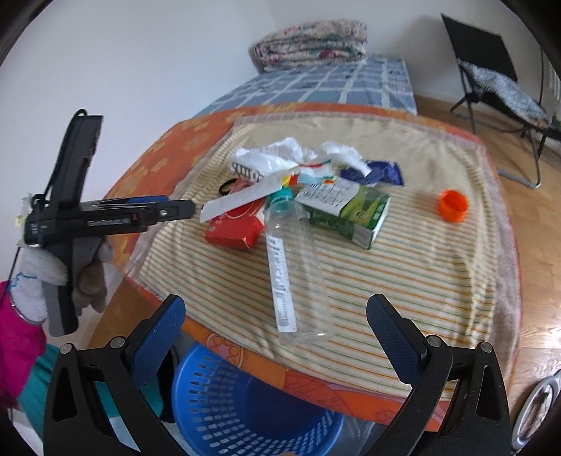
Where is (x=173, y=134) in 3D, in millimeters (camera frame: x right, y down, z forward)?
(-426, -411, 758)

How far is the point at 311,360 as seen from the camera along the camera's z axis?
193 mm

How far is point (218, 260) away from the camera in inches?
11.54

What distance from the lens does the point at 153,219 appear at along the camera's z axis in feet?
0.509

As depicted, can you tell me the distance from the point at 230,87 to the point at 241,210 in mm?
1186

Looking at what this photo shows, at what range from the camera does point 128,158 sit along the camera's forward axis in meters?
0.719

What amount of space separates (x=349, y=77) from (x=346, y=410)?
43.62 inches

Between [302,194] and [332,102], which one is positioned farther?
[332,102]

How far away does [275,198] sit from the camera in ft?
0.888

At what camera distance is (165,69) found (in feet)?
2.284

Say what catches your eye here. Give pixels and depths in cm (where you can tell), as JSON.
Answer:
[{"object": "green carton", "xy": [347, 210], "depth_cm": 23.1}, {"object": "basket", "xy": [245, 410], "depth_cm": 36.7}, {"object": "clear bottle", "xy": [295, 277]}, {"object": "orange cap", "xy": [453, 206], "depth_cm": 22.7}]

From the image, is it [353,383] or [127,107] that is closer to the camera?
[353,383]

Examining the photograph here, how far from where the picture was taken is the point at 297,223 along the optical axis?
0.948ft

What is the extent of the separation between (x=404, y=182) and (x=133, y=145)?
965 millimetres

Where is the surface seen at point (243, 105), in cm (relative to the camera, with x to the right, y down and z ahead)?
(-13.2, -53.1, 77.8)

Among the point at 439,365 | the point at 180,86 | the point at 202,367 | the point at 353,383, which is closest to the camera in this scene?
the point at 439,365

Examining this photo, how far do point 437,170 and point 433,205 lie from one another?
87mm

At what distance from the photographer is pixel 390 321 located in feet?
0.267
